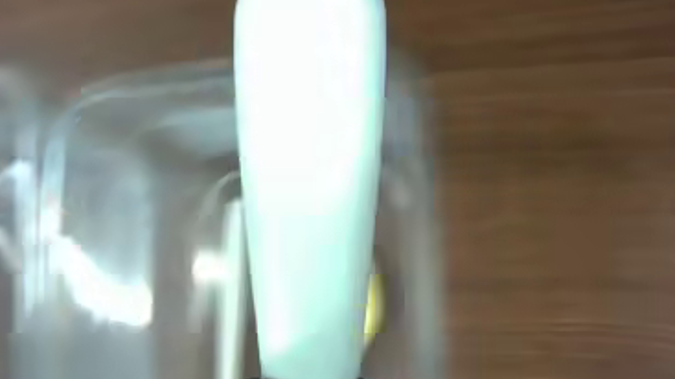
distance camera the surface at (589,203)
26.1 cm
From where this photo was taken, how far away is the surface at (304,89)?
8.4 cm
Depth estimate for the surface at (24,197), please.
32.1 cm
